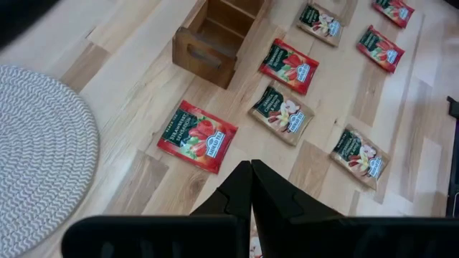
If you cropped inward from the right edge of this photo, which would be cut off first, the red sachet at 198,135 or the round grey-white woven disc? The red sachet.
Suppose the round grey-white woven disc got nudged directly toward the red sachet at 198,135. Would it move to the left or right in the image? Right.
